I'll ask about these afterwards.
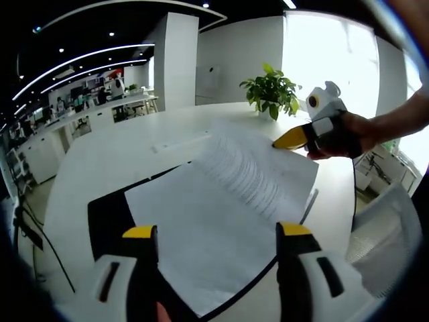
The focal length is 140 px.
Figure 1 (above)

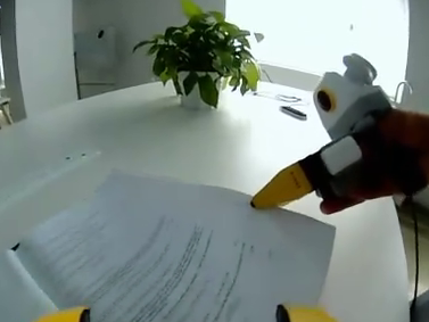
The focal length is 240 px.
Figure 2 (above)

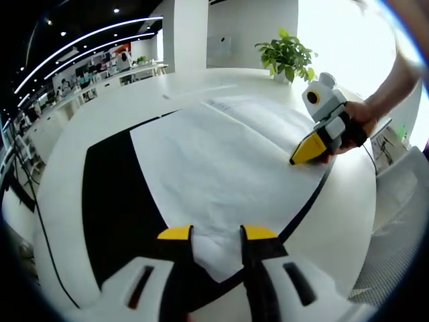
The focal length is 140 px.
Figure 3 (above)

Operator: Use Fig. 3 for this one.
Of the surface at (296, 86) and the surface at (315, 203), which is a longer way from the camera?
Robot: The surface at (296, 86).
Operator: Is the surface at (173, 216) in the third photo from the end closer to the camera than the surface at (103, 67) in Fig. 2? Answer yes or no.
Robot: Yes.
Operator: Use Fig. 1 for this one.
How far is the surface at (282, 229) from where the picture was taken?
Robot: 91 millimetres.
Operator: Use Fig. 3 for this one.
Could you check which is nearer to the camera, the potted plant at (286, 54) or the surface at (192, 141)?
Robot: The surface at (192, 141).
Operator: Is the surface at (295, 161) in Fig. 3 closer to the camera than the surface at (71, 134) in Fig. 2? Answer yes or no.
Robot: Yes.
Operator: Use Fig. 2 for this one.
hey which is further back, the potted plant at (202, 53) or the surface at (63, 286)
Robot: The potted plant at (202, 53).
